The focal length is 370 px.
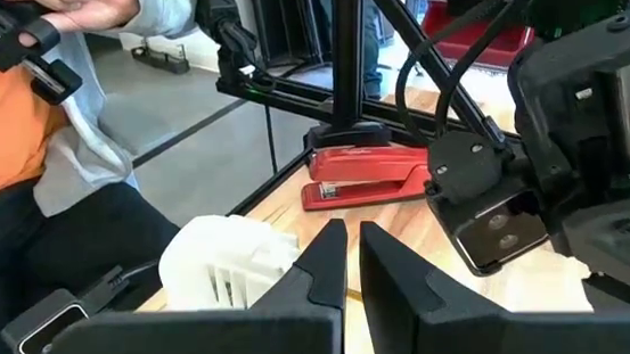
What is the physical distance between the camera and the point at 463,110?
45.5cm

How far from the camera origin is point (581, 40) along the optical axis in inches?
4.35

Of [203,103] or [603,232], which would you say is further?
[203,103]

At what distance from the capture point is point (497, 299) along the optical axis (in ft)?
1.062

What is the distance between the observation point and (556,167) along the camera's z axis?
0.143m

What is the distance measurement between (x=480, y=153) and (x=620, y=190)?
0.180ft

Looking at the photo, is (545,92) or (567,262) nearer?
(545,92)

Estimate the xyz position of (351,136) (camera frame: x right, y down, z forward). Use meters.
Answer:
(0.050, -0.056, 0.499)

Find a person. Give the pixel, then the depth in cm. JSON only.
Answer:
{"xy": [29, 129], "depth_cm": 54.2}

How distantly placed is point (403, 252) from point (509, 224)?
111 millimetres

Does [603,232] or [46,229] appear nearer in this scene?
[603,232]

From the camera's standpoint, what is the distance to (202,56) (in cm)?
289.3

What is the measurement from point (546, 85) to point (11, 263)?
0.706 m

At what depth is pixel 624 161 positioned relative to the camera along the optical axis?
4.78 inches

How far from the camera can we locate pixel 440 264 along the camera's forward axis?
0.361 metres

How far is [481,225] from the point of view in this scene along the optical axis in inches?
6.62

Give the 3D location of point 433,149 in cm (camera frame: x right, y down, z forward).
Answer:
(6.0, -1.4, 18.4)

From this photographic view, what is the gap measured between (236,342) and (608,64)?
0.126 meters
